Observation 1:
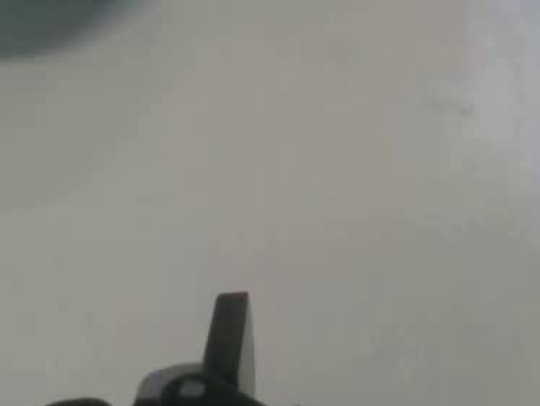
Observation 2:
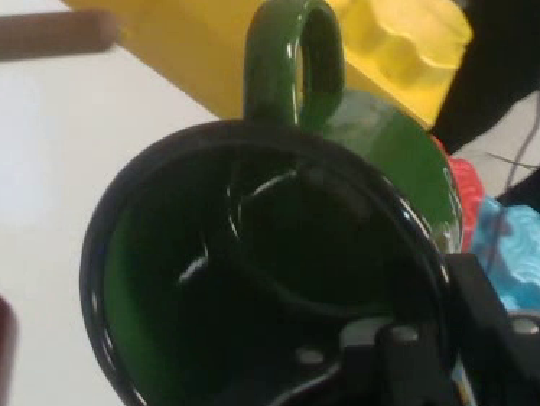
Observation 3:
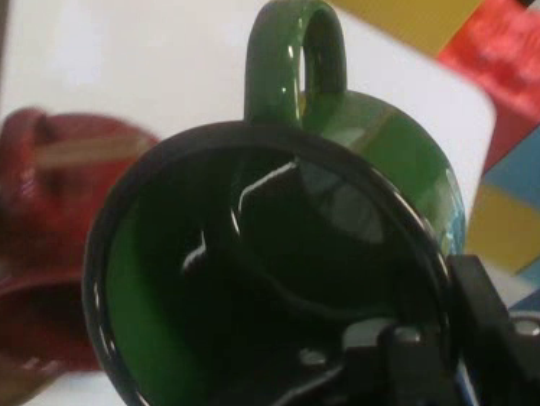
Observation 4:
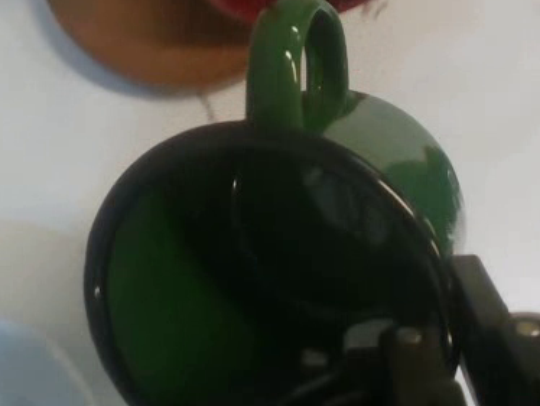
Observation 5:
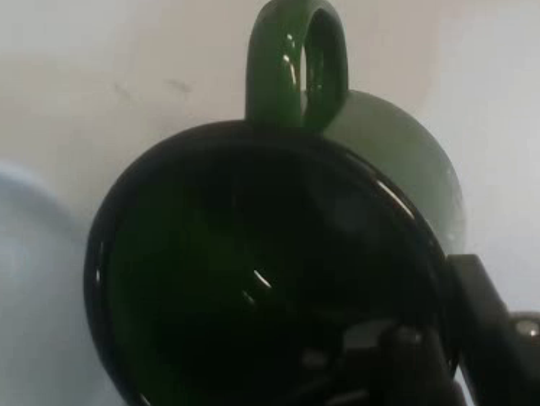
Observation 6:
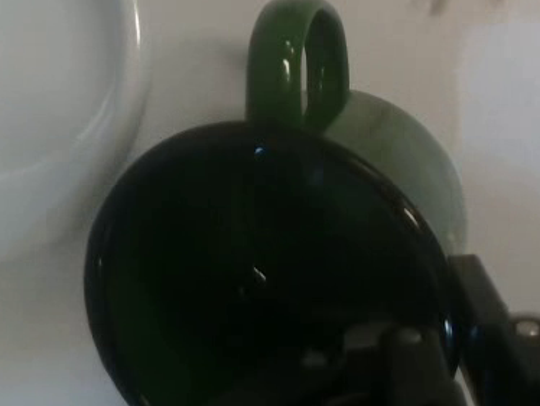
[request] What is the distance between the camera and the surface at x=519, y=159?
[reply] 293mm
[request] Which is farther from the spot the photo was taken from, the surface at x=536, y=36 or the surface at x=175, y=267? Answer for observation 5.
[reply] the surface at x=536, y=36
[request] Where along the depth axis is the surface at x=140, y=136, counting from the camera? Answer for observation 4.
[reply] 456mm
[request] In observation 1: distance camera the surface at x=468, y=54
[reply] 377mm
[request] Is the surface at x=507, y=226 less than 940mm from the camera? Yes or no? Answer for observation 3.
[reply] no
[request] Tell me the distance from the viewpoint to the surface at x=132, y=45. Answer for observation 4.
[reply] 452mm
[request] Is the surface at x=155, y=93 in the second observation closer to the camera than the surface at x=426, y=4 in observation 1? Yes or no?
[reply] no
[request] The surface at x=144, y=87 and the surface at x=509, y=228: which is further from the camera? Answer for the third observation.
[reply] the surface at x=509, y=228
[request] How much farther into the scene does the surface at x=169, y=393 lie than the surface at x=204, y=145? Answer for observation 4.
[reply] 31mm
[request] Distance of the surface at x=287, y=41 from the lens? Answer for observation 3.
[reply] 196mm
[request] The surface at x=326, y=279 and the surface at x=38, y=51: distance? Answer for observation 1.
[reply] 160mm
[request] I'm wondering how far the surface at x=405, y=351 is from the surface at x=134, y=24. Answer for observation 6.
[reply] 164mm
